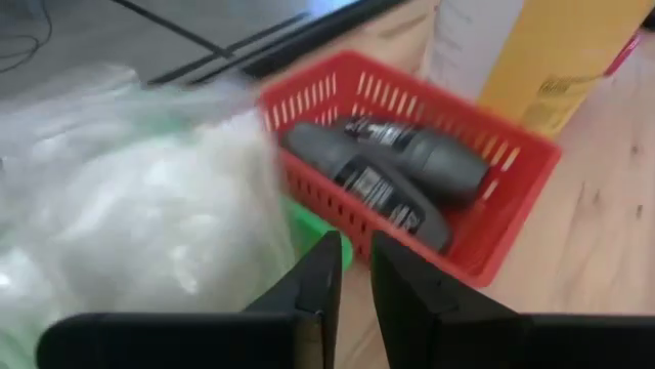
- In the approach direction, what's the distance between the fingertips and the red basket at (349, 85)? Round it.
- Around 16 centimetres to go.
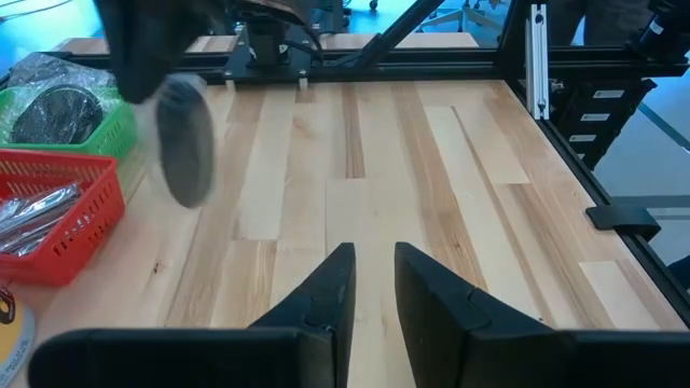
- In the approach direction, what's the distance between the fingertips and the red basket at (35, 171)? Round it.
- Around 22 centimetres to go.
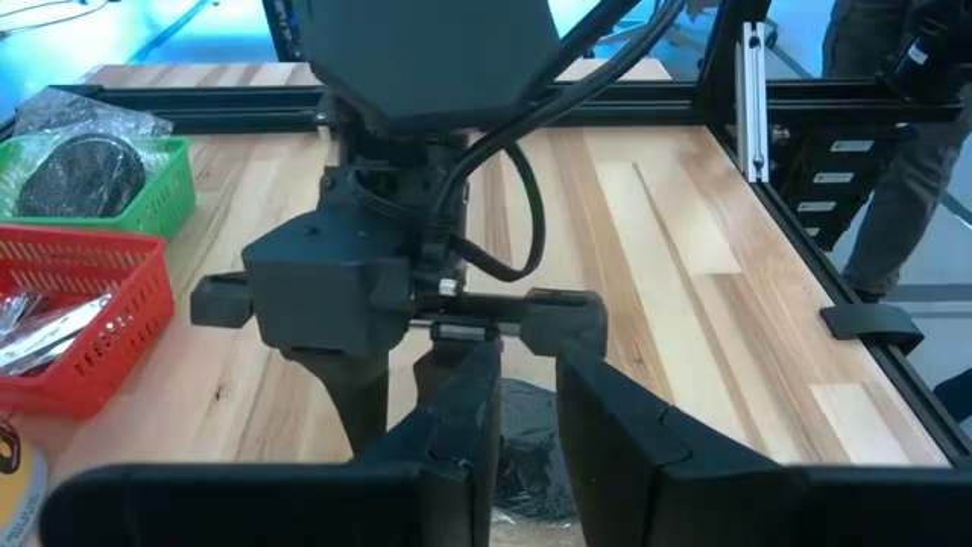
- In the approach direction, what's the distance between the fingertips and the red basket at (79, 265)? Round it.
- Around 22 centimetres to go.
